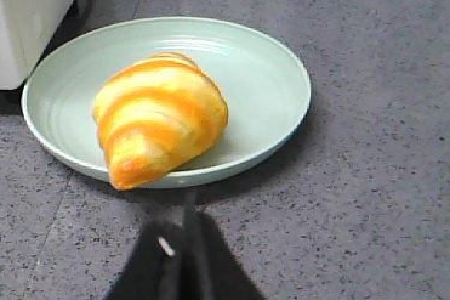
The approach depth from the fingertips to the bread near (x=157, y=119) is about 203mm.
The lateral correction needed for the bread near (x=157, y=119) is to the left.
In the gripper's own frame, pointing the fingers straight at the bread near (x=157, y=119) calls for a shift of 11mm to the left and 53mm down.
